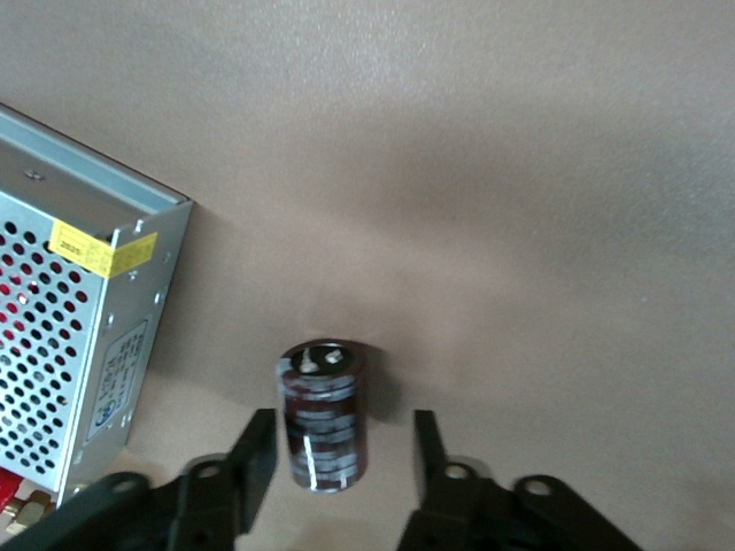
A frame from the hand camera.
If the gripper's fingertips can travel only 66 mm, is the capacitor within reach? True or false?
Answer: true
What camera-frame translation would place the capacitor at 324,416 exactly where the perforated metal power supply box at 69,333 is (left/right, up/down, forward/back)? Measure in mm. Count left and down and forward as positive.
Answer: (77, -27, -8)
